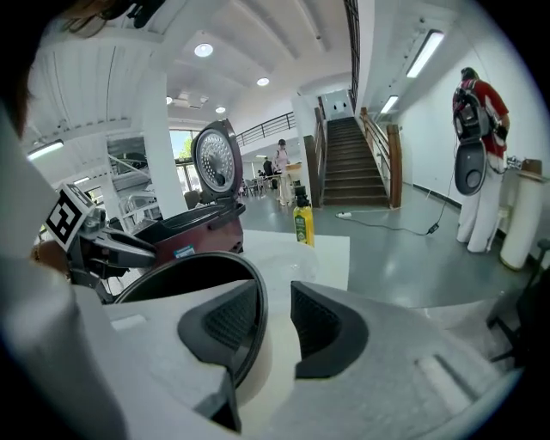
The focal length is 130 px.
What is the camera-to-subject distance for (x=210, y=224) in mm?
299

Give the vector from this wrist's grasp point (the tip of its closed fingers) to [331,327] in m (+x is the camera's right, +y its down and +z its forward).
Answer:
(0.040, 0.009, -0.052)

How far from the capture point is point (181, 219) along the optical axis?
437 mm

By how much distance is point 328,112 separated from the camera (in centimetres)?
450.0

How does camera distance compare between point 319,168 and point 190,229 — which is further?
point 319,168

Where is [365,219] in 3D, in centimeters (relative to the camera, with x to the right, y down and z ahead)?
(124.5, 4.5, 149.8)

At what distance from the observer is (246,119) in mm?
5666

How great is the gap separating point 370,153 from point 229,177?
353.6 centimetres

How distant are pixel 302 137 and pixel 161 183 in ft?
7.188

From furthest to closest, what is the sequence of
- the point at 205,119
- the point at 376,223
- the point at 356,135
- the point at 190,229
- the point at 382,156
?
1. the point at 205,119
2. the point at 356,135
3. the point at 382,156
4. the point at 376,223
5. the point at 190,229

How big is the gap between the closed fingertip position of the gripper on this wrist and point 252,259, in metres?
0.311

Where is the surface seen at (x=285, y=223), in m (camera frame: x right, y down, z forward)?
(0.229, 0.113, 2.127)

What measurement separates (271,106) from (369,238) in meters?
6.637

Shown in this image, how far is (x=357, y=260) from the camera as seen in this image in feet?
2.993

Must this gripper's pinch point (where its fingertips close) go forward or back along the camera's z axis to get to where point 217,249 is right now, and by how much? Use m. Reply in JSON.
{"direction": "forward", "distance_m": 0.221}

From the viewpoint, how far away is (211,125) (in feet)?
1.146

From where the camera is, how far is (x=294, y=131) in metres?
5.021

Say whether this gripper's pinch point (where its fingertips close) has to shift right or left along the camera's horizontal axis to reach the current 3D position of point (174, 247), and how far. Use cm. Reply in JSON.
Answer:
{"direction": "left", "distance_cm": 20.5}

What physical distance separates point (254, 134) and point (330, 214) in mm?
6019

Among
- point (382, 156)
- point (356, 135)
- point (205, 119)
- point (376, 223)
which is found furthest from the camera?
point (205, 119)

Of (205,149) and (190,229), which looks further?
(205,149)

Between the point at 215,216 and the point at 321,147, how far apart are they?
3677mm

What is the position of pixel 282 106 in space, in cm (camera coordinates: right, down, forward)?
(47.2, -495.8, 482.7)

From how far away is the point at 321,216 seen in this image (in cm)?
197.0

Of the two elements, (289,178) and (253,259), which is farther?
(289,178)

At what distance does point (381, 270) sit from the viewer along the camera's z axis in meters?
0.734

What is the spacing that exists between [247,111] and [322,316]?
300.58 inches
